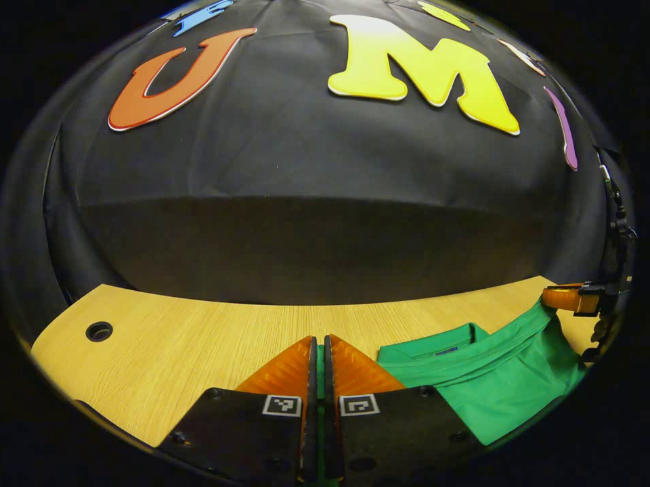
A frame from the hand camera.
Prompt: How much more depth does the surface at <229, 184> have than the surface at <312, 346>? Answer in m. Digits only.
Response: 0.098

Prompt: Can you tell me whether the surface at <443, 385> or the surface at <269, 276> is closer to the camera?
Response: surface at <443, 385>

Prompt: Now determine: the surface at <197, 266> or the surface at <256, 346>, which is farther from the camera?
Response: surface at <197, 266>

